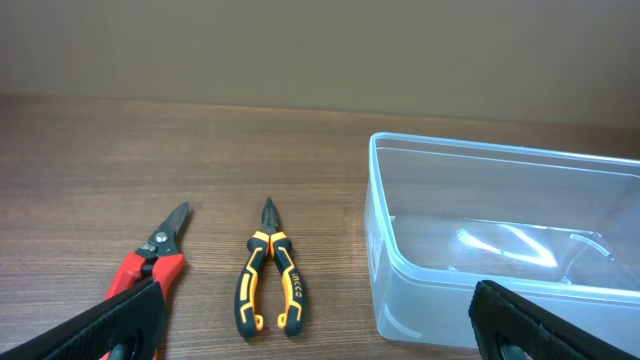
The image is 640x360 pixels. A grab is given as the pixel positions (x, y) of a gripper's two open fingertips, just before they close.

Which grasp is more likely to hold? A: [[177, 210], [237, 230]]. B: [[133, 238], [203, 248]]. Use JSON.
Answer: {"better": "B", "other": "off_balance"}

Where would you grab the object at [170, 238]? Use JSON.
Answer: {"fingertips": [[143, 239], [193, 247]]}

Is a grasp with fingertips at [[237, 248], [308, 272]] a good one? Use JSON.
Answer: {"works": true}

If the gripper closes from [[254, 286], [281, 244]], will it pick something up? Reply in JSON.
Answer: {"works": false, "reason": "too_narrow"}

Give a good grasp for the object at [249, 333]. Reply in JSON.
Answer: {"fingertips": [[235, 258], [302, 253]]}

